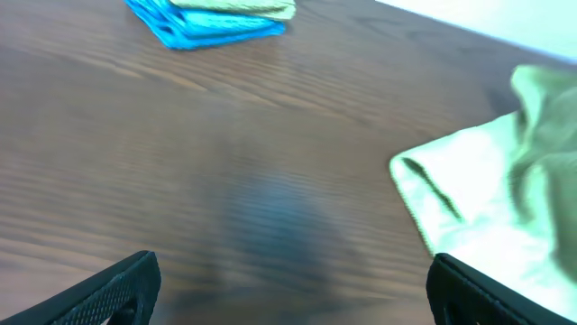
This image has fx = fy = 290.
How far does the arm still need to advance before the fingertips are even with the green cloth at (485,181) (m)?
about 0.193 metres

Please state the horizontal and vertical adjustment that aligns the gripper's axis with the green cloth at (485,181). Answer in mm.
right by 203 millimetres / down by 78 millimetres

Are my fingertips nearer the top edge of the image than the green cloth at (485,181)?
no

